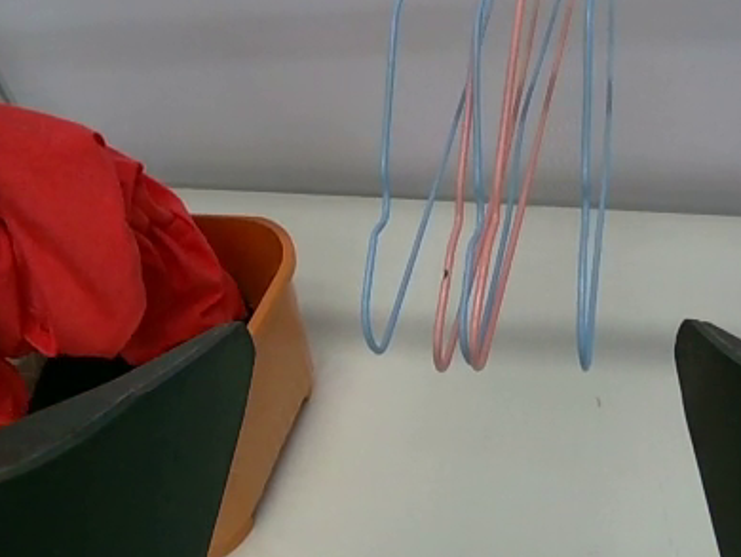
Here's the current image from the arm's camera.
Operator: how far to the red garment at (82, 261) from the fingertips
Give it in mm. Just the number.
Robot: 407
